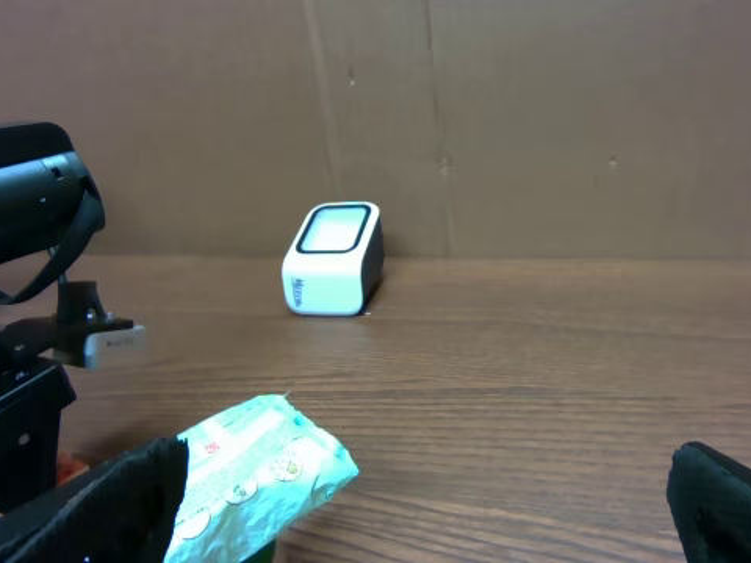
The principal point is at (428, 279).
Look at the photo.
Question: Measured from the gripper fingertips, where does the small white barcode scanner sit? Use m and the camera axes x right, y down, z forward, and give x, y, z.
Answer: (-0.097, -0.054, 0.427)

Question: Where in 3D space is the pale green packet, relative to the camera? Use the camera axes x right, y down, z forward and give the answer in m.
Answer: (-0.067, 0.079, 0.214)

